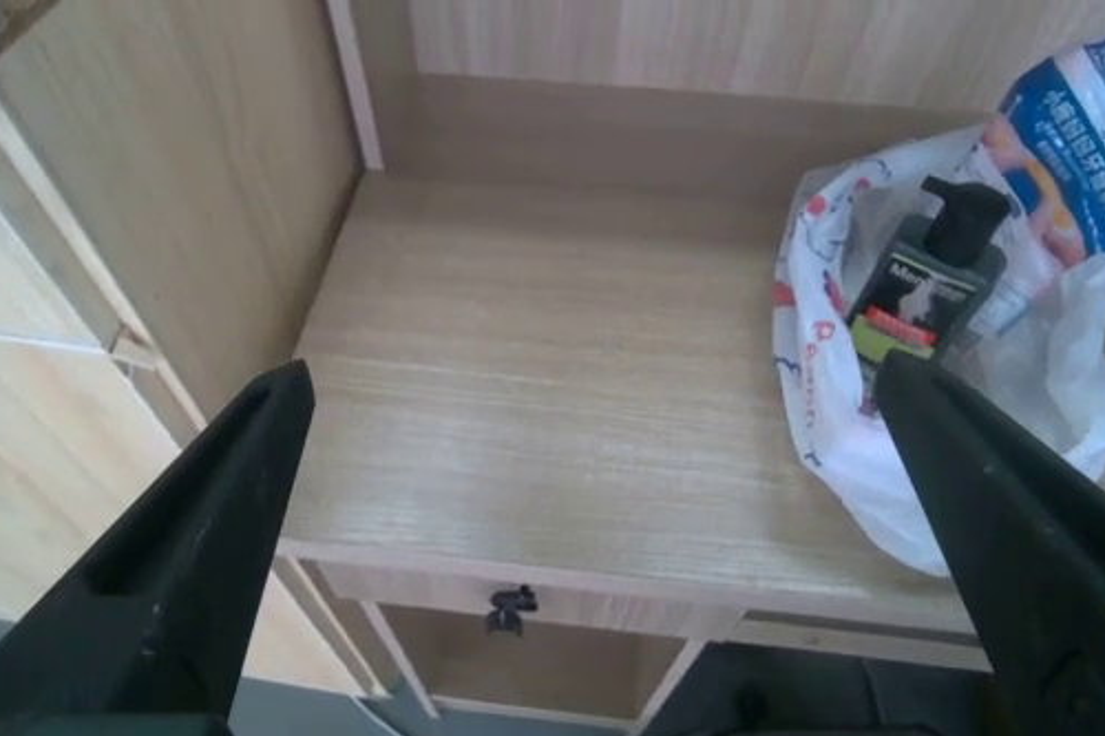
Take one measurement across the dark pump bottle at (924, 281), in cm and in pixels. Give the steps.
Physical size: about 6.1 cm
Opposite edges: (880, 257), (974, 310)
Size in pixels = sqrt((974 - 880)^2 + (310 - 257)^2) = 108 px
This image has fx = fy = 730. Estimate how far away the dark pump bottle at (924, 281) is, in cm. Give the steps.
Depth = focal length * physical size / size in pixels = 730 * 6.1 / 108 = 41.2 cm
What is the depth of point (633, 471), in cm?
43.7
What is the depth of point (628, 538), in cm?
41.2
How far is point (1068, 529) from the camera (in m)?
0.090
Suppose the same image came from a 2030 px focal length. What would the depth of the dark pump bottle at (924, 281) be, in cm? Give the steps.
Depth = focal length * physical size / size in pixels = 2030 * 6.1 / 108 = 114.7 cm
